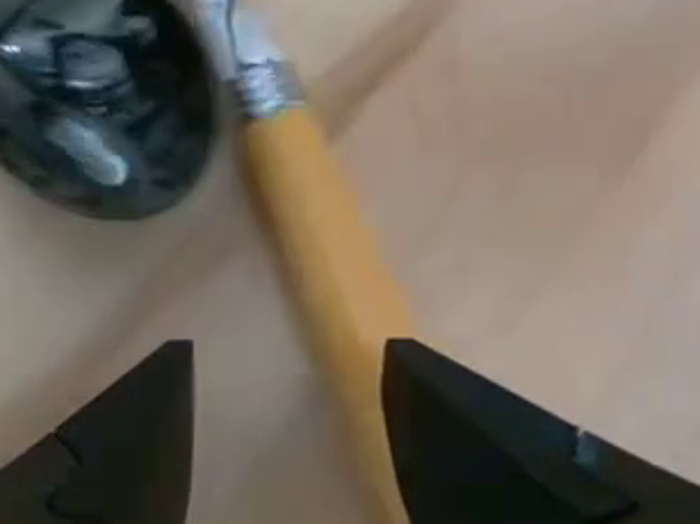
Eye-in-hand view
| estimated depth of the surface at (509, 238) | 0.141 m |
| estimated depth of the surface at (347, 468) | 0.122 m |
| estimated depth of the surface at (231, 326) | 0.122 m |
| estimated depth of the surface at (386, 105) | 0.141 m |
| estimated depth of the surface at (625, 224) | 0.149 m |
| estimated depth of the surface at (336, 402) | 0.123 m |
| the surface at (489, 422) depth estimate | 0.081 m |
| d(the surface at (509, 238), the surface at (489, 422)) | 0.065 m |
